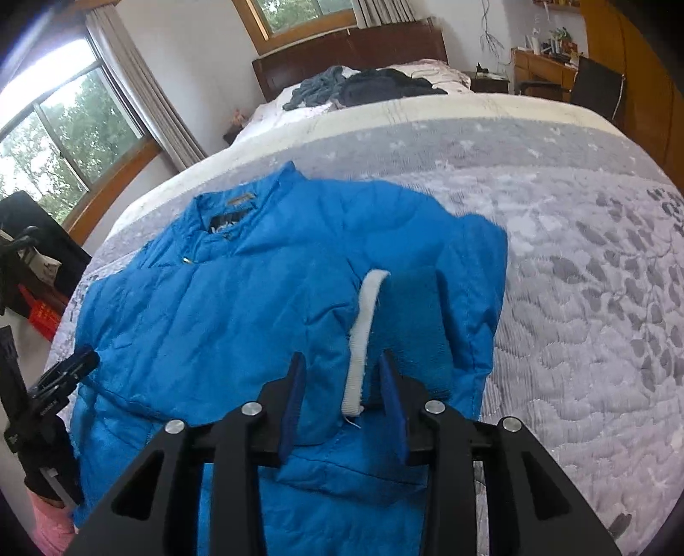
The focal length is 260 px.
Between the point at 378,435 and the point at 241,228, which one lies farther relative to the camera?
the point at 241,228

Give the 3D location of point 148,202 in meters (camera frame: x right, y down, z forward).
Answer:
(-0.545, -0.255, 0.564)

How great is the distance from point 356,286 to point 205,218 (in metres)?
0.266

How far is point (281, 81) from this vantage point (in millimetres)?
1885

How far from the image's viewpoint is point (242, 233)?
25.4 cm

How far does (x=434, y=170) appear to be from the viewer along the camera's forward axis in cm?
23.8

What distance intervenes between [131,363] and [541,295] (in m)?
0.321

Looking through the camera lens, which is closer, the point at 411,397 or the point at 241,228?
the point at 411,397

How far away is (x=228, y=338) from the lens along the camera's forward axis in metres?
0.154

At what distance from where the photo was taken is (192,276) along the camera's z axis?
21.0 centimetres

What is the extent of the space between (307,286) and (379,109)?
41.8cm

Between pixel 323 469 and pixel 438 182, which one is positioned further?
pixel 438 182

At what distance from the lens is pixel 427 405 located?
7.7cm

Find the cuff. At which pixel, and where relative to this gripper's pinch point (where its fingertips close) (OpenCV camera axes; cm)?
(364, 338), offset (1.0, -1.4, -0.1)

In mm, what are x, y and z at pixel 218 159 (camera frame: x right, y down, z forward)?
(-284, -305, 502)

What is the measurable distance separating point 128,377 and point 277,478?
0.514ft

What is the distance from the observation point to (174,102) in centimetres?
142.9

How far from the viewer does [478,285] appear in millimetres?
124
